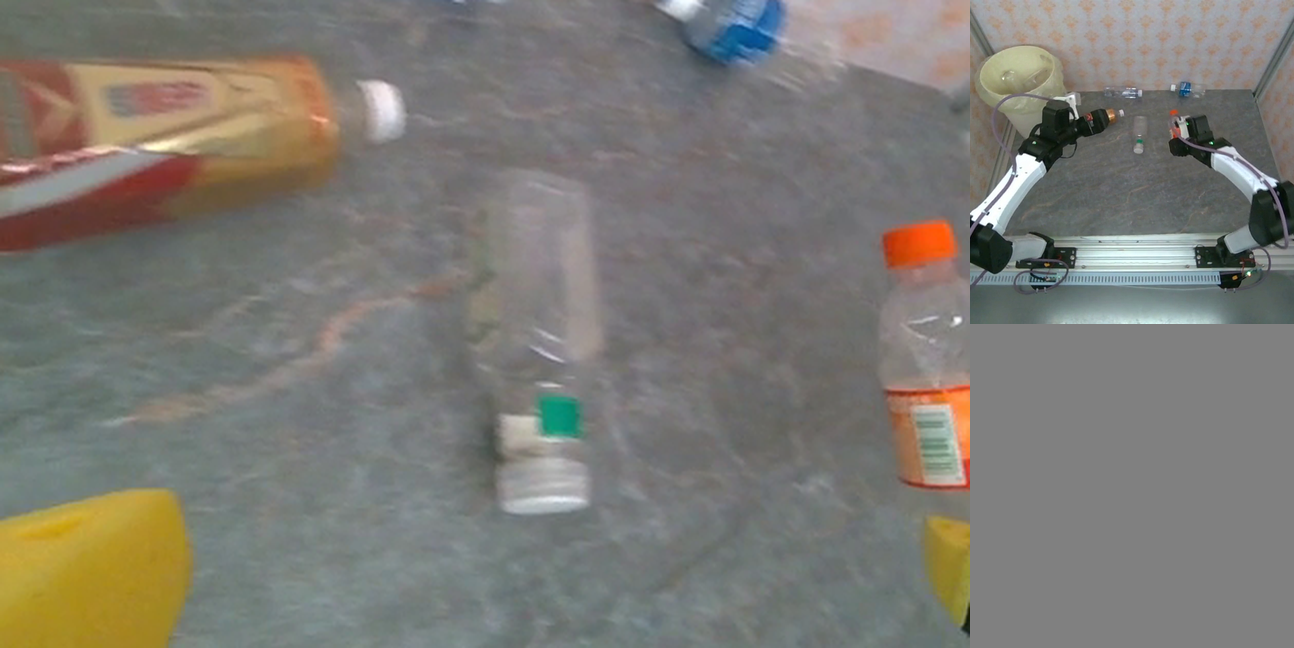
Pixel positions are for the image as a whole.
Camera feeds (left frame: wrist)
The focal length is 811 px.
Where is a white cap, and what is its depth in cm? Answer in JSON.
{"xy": [543, 488], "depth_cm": 35.5}
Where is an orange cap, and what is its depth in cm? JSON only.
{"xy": [919, 245], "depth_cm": 35.2}
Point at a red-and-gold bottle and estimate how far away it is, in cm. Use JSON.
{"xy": [150, 136], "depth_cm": 31.1}
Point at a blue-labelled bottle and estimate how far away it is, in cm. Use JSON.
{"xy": [724, 13], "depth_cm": 59.5}
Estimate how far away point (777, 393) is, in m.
0.52
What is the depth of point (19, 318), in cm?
31.7
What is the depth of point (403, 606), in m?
0.34
